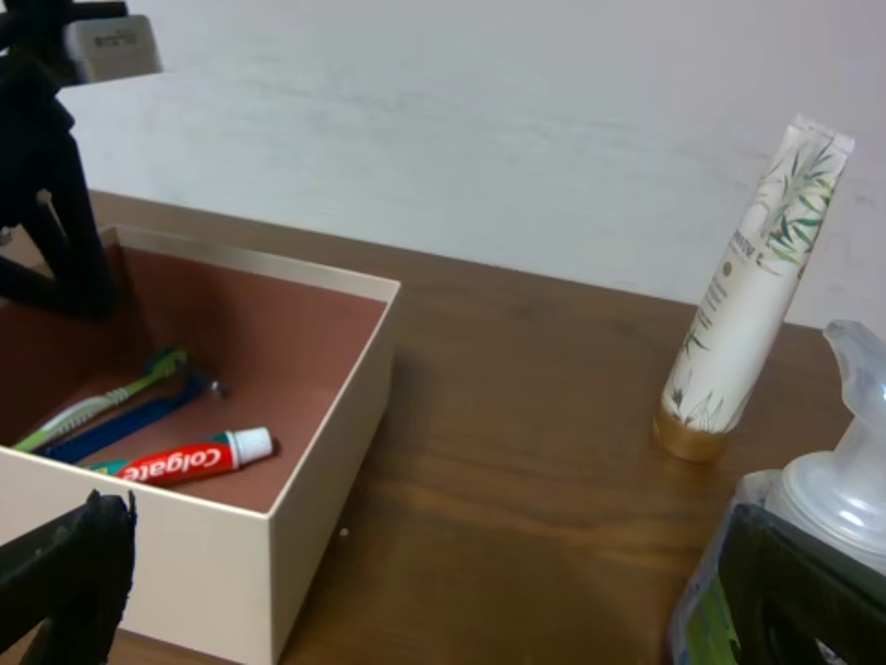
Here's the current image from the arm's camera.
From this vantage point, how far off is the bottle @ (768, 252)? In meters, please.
About 0.313 m.
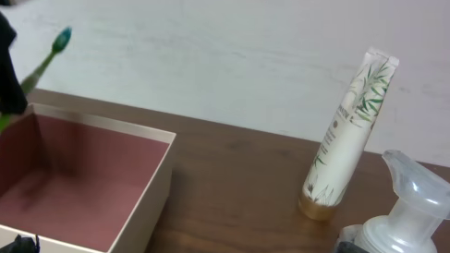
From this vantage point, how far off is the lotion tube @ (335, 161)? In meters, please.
About 0.335 m.
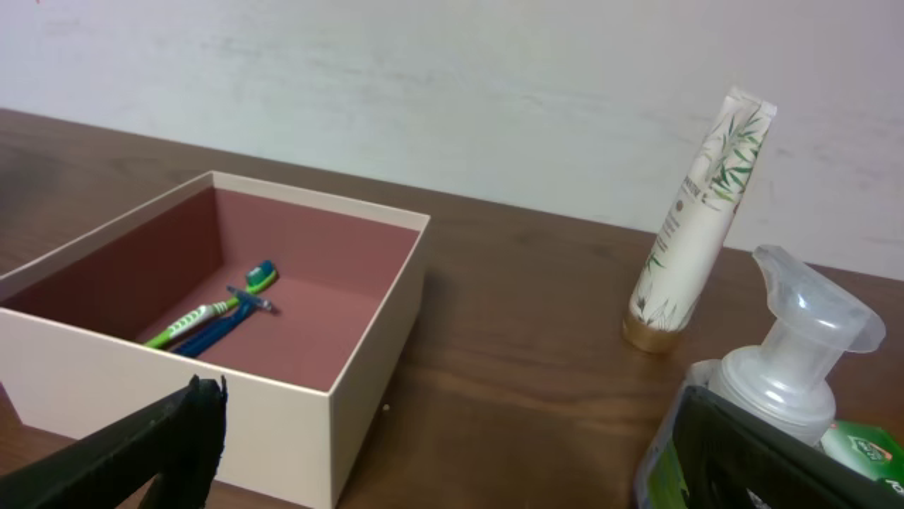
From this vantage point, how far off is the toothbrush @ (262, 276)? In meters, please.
About 0.388 m.
